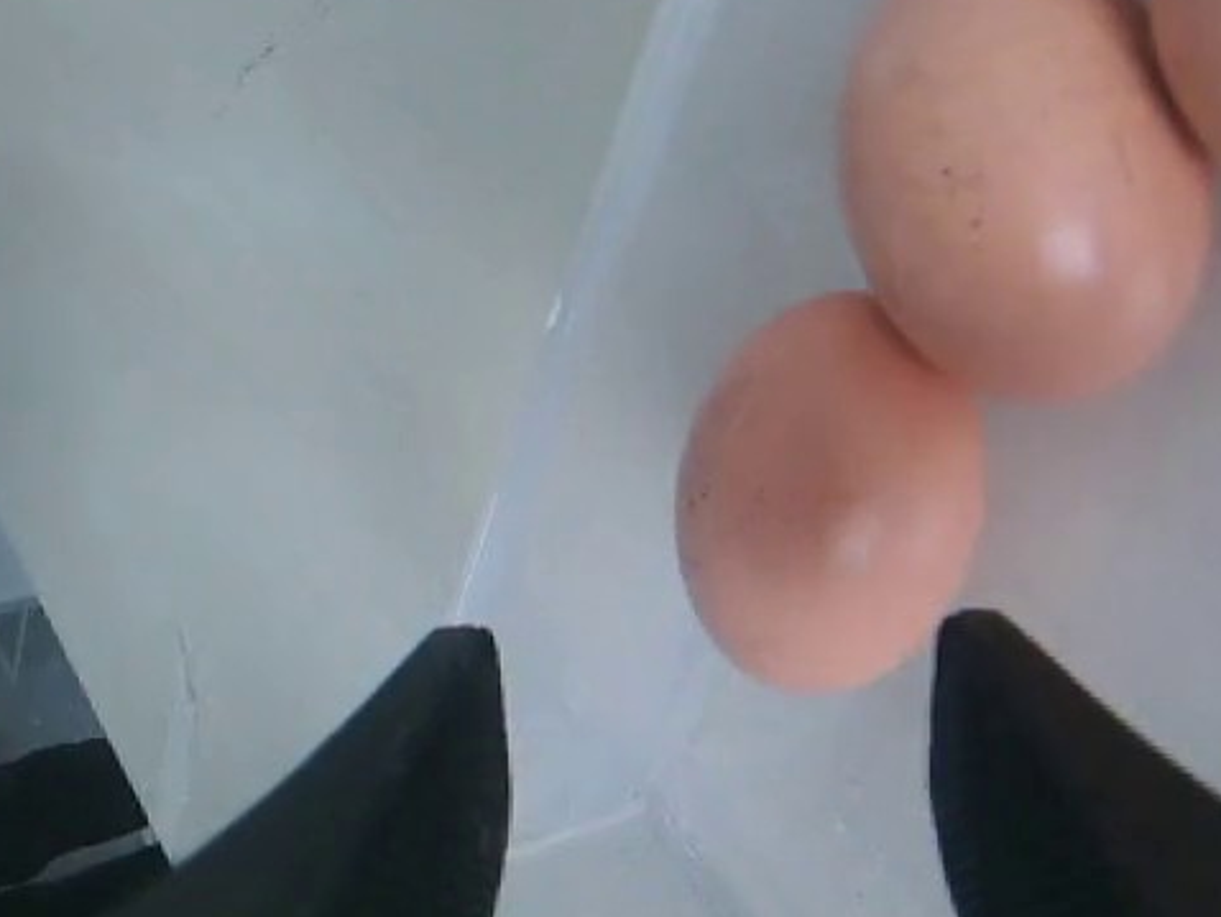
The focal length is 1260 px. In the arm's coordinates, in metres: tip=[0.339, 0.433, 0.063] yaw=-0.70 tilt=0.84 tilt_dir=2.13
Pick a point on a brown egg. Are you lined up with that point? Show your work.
Brown egg: pixel (1028, 205)
Going straight down, the gripper lands at: (1129, 560)
Offset right in the picture: about 0.006 m (measured in the arm's xy plane; from this camera angle, the point appears left of the landing spot)
Offset up in the picture: about 0.049 m
Picture right, in the arm's axes = (cos(yaw), sin(yaw)) = (cos(-0.70), sin(-0.70)) = (0.765, -0.644)
Picture up, in the arm's axes = (-sin(yaw), cos(yaw)) = (0.644, 0.765)
Move = offset right * picture right + offset up * picture up = 0.006 * (0.765, -0.644) + 0.049 * (0.644, 0.765) = (0.036, 0.034) m
Target = tip + move = (0.339, 0.433) + (0.036, 0.034) = (0.375, 0.467) m
Length of the move = sqrt(0.036^2 + 0.034^2) = 0.050 m
Lined up (within 0.02 m)? 0.050 >= 0.02, so no
